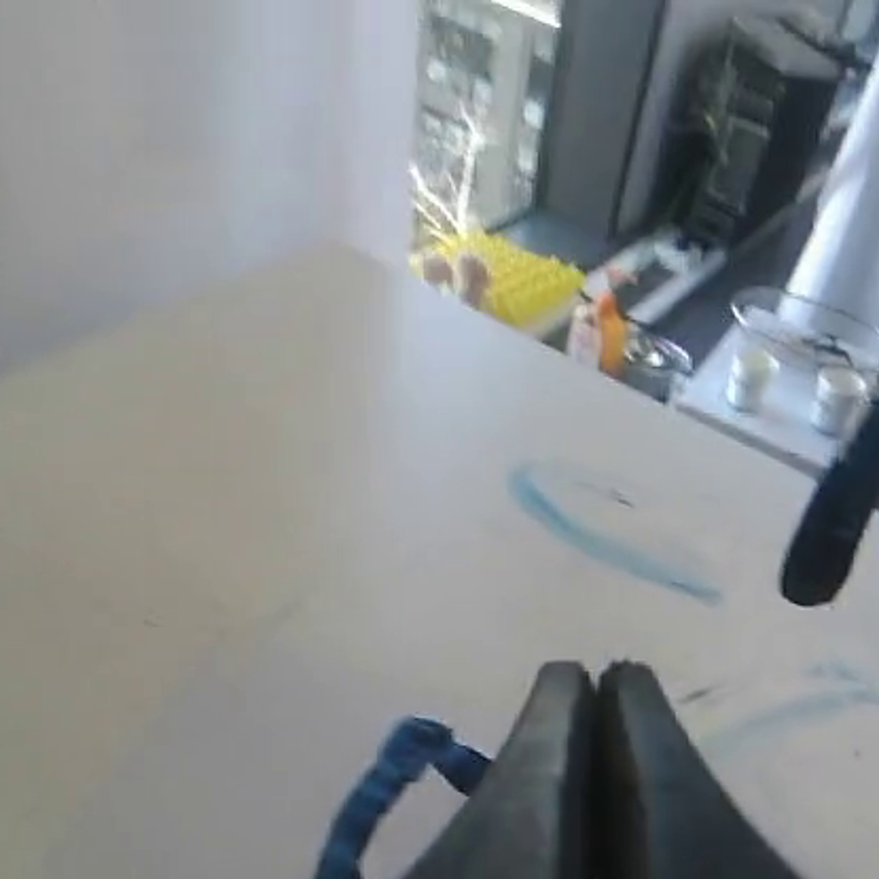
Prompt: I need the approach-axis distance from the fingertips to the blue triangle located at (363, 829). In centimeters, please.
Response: Around 27.2 cm forward.

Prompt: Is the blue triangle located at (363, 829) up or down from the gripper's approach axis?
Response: Move down.

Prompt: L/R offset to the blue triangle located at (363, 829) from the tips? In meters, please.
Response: Looks like 0.098 m left.

